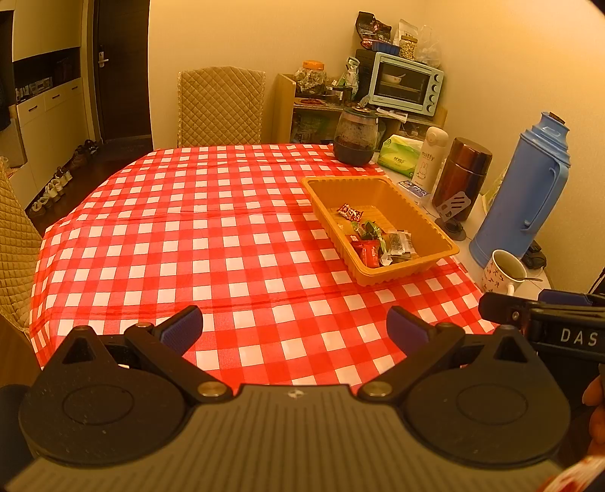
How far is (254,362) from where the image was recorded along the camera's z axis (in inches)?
12.60

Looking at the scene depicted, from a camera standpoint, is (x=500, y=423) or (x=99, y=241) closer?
(x=500, y=423)

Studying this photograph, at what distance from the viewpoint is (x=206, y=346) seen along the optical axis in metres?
0.327

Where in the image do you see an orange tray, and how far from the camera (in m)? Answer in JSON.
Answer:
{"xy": [408, 212], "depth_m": 0.542}

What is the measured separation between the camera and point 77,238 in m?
0.435

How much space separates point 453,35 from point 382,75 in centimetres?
53.4

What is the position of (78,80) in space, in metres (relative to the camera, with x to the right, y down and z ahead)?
(-2.250, -1.649, 1.940)

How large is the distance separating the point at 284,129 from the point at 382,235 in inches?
38.26

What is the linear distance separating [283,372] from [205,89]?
4.224ft

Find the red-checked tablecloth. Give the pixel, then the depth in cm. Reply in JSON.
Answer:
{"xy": [212, 235], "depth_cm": 49.5}

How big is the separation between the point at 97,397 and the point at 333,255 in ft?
1.503

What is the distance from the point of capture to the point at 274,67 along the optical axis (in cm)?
134.9

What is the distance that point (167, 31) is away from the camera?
1087mm

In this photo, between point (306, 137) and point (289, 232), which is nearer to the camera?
point (289, 232)

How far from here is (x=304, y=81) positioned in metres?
1.277

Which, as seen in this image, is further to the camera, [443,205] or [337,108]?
[337,108]

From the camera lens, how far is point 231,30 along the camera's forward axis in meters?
1.174

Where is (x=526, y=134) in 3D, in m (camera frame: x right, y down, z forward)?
(0.439, -0.198, 0.370)

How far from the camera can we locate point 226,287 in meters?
0.407
